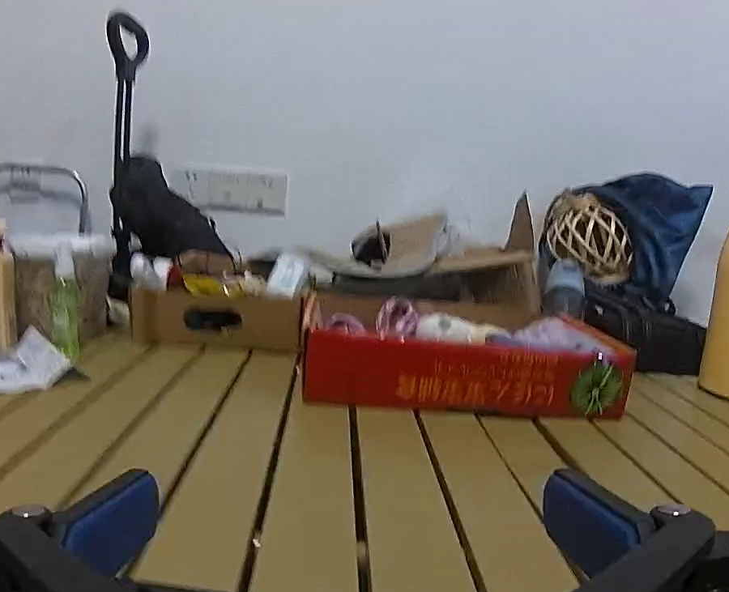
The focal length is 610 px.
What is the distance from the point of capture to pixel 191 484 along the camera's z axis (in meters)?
0.363

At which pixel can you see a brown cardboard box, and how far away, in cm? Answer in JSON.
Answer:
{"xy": [215, 316], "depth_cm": 71.1}

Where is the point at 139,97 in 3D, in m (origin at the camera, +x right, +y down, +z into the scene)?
(-0.504, -0.453, 1.249)

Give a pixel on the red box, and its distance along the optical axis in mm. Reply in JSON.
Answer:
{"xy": [466, 381], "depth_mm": 542}

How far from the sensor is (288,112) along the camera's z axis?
1.273 meters

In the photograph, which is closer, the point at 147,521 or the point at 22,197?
the point at 147,521

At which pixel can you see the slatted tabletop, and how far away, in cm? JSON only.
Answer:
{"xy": [323, 481], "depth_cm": 39.0}

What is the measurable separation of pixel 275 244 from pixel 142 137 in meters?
0.394

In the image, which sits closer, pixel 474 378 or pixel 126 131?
pixel 474 378

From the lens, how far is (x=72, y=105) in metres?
1.235

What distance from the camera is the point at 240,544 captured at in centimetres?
30.1

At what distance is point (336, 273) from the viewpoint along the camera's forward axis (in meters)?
0.901

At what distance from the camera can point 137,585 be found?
0.248m

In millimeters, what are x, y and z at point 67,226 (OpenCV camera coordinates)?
(-679, -166, 1263)

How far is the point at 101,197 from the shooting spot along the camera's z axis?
4.145ft

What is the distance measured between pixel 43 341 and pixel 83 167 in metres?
0.800

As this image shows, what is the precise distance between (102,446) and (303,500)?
0.158 metres

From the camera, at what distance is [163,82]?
124.8cm

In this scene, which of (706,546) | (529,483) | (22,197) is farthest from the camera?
(22,197)

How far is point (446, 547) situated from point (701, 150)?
1.383 metres
